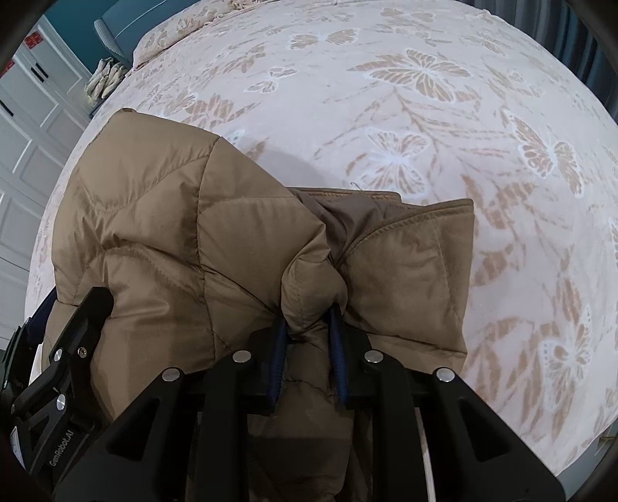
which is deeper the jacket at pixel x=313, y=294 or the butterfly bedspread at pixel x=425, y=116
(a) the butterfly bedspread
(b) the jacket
(a) the butterfly bedspread
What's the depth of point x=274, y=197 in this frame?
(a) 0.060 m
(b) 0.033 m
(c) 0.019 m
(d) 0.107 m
(d) 0.107 m
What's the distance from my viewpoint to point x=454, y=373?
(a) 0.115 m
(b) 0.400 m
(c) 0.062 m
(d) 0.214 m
(c) 0.062 m
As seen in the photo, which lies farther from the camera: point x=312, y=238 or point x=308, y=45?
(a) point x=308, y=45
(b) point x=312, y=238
(a) point x=308, y=45
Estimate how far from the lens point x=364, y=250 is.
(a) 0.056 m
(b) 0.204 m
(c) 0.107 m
(c) 0.107 m
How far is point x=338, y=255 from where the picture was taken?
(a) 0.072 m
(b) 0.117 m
(b) 0.117 m
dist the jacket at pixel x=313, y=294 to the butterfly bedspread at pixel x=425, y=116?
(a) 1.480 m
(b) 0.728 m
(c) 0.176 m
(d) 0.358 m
(c) 0.176 m
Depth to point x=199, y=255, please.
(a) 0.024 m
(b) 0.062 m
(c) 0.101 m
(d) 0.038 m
(c) 0.101 m
